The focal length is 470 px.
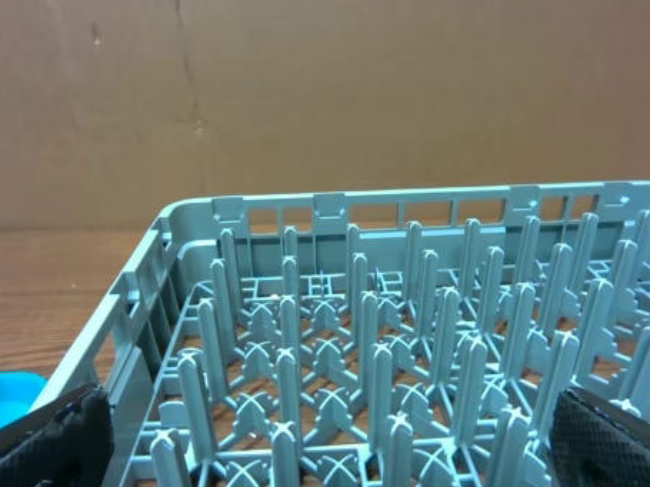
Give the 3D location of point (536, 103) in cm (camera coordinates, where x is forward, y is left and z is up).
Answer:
(54.8, -25.3, 16.7)

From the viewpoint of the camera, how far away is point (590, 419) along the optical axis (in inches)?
3.21

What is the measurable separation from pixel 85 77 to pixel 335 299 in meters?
0.399

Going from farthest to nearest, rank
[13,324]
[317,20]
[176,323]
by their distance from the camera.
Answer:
1. [317,20]
2. [13,324]
3. [176,323]

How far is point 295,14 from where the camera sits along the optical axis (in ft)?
1.668

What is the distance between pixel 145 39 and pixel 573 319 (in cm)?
52.5

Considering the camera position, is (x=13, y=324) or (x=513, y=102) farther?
(x=513, y=102)

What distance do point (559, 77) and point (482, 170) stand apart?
13.6cm

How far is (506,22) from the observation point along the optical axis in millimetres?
508

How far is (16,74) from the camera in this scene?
1.775ft

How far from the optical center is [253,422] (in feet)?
0.997

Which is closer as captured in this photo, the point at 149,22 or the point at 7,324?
the point at 7,324

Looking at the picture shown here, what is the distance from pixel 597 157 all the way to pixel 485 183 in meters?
0.143

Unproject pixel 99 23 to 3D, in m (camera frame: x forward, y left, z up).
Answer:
(0.514, 0.252, 0.245)

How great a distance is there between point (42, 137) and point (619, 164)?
0.726 meters

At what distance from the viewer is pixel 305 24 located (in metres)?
0.513

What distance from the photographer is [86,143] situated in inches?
22.68

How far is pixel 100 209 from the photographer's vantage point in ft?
2.021

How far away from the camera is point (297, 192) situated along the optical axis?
0.601m

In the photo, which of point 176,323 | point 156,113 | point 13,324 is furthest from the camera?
point 156,113

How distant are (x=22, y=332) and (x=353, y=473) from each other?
340mm

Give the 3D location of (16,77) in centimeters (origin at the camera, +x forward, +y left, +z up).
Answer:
(54.3, 36.3, 19.5)
